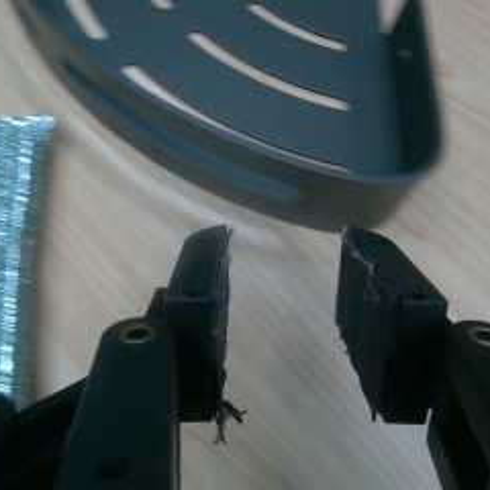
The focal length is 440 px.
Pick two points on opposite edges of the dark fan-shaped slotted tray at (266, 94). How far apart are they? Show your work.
Physical size ≈ 14.0 cm
Edge pixels: (99, 114), (437, 114)
Size in the image = 437 − 99 = 338 px
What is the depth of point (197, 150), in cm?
18.1
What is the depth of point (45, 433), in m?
0.063
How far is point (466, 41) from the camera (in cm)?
25.0
